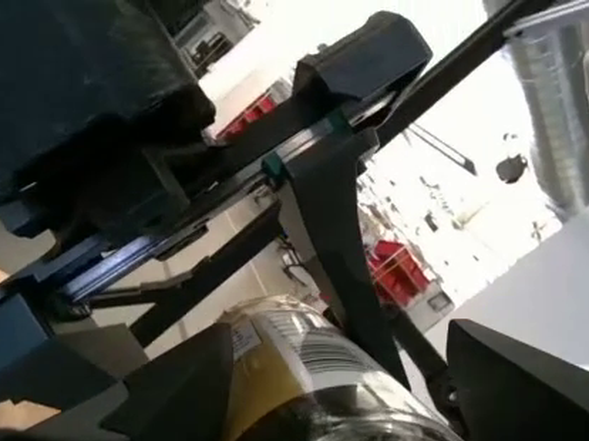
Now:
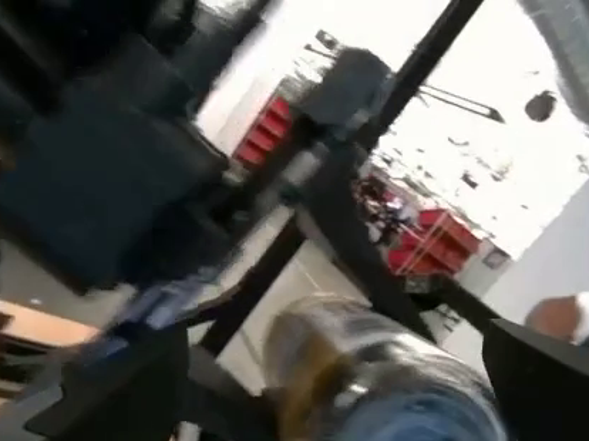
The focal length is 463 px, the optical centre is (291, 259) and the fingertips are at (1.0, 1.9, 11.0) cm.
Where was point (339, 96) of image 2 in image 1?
[364, 62]
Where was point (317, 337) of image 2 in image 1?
[274, 356]
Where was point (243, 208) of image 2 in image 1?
[218, 179]
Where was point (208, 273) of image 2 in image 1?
[157, 245]
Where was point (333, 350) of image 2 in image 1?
[291, 383]
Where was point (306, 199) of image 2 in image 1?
[294, 181]
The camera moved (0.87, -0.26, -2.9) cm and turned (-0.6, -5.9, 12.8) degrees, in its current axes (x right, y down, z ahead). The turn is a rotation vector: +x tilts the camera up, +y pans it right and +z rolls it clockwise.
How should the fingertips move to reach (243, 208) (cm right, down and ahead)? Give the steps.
In image 1: (218, 179)
Lens distortion: small
With the camera's turn undone = (218, 179) rotated by (0.6, 5.9, -12.8) degrees = (250, 188)
Disparity in y = 188 - 208 = -20 px
Pixels from centre = 188 - 259 = -71 px
Depth = (focal length × move down - pixels from centre × move ahead) / disparity = (463 × (-0.26) - (-71) × (-2.9)) / (-20) = (-120.38 - 205.9) / (-20) = -326.28 / (-20) = 16.3 cm
Right of the camera = (x - centre x) × depth / focal length = (243 - 291) × 16.3 / 463 = -1.7 cm
Down from the camera = (y - centre y) × depth / focal length = (208 - 259) × 16.3 / 463 = -1.8 cm
From the fingertips = (right, down, depth) - fingertips = (-1.7, -1.8, 16.3) - (1.0, 1.9, 11.0) = (-2.7, -3.7, 5.3) cm
Is that point where the fingertips would close? no
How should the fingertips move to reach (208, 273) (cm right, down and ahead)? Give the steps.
In image 1: (157, 245)
Lens distortion: small
With the camera's turn undone = (157, 245) rotated by (0.6, 5.9, -12.8) degrees = (207, 265)
Disparity in y = 265 - 273 = -8 px, too small to triangulate
Depth ≈ 16.7 cm
Right of the camera = (x - centre x) × depth / focal length = (208 - 291) × 16.7 / 463 = -3.0 cm
Down from the camera = (y - centre y) × depth / focal length = (273 - 259) × 16.7 / 463 = 0.5 cm
From the fingertips = (right, down, depth) - fingertips = (-3.0, 0.5, 16.7) - (1.0, 1.9, 11.0) = (-4.0, -1.4, 5.7) cm
Is that point where the fingertips would close? no
